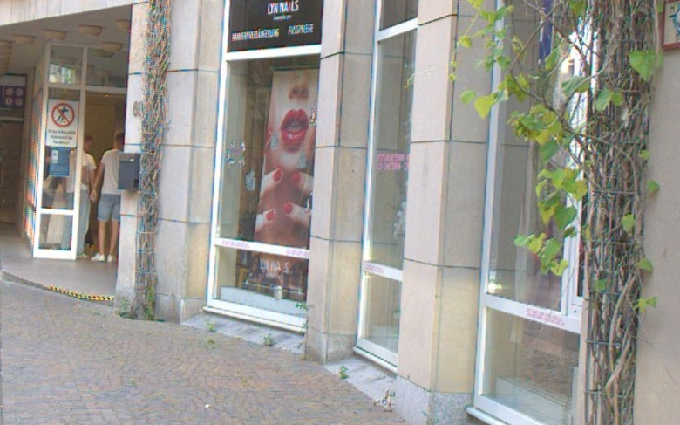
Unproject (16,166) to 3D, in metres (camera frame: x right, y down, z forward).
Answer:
(-7.22, -0.97, 30.92)

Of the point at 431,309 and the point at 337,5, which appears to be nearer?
the point at 431,309

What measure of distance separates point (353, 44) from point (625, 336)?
6.14 m

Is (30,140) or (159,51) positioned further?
(30,140)

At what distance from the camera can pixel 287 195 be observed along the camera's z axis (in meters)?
13.6

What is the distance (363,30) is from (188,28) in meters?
3.28

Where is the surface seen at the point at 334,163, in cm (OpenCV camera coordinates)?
(-5, -39, 1195)

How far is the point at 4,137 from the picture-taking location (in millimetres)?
31491

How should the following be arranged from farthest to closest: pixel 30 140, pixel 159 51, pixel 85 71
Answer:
pixel 30 140 → pixel 85 71 → pixel 159 51

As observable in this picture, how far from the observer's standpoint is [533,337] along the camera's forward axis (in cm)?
873

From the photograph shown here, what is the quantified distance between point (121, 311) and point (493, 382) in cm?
716

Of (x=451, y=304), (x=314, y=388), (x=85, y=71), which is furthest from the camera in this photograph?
(x=85, y=71)

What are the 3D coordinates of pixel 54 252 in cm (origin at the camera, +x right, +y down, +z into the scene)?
(-426, 57, 2079)

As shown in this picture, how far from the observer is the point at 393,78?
11860mm

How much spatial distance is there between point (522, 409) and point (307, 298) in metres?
5.52

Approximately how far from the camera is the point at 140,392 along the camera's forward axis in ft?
31.7

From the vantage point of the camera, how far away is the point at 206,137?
47.3 ft

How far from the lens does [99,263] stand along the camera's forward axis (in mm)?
20180

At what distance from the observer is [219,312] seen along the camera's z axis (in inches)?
561

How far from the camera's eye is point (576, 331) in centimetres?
798

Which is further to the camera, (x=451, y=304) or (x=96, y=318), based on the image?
(x=96, y=318)

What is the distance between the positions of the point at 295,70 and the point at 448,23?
4842mm

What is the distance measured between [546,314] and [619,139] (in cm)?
208
